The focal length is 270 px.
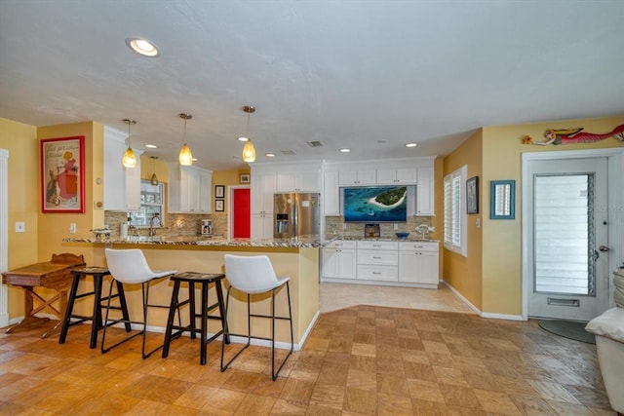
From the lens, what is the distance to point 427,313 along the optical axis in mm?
3574

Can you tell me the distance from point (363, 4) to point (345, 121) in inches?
68.3

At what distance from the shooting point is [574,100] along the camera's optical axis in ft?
8.54

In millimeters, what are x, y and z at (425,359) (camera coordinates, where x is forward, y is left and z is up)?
(2414, -1011, -1345)

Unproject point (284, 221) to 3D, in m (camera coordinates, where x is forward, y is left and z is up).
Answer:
(5.36, 0.55, -0.27)

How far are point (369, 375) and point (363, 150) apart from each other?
3281mm

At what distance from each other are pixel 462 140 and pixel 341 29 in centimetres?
311

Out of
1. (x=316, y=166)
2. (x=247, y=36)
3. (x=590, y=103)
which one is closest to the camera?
(x=247, y=36)

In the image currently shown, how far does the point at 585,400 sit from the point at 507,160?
244cm

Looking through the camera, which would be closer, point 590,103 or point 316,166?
point 590,103

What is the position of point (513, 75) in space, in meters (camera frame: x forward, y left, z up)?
(2.12, -1.58, 1.04)

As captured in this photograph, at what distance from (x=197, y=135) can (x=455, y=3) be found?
128 inches

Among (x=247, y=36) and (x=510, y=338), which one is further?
(x=510, y=338)

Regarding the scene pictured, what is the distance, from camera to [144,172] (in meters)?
5.11

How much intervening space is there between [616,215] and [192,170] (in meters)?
6.65

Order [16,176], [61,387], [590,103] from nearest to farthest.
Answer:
[61,387], [590,103], [16,176]

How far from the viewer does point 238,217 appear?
6.47 m

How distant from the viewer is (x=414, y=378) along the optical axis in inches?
83.8

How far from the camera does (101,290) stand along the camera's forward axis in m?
2.86

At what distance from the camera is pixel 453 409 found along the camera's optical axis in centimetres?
179

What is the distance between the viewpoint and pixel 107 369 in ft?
7.29

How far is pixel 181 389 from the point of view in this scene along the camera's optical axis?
78.4 inches

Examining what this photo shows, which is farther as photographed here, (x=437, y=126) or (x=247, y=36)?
(x=437, y=126)
